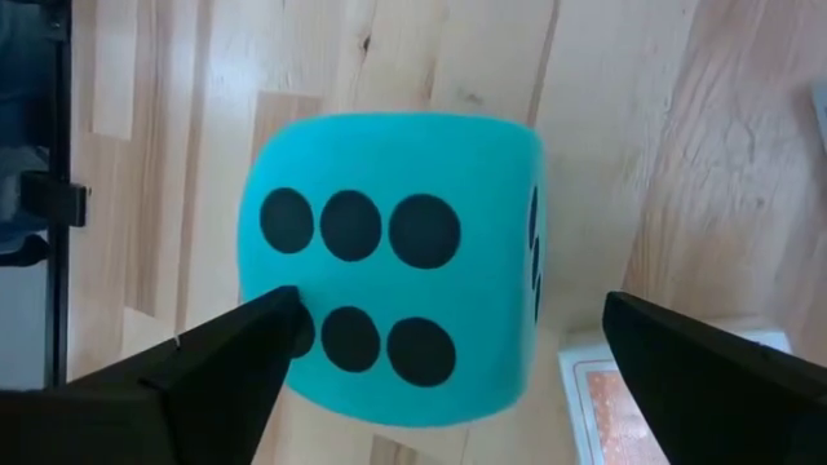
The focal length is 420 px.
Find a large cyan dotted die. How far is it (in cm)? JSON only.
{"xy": [392, 221], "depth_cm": 9.7}
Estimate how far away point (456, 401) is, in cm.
9.7
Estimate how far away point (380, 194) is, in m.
0.097
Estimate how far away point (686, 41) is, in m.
0.140
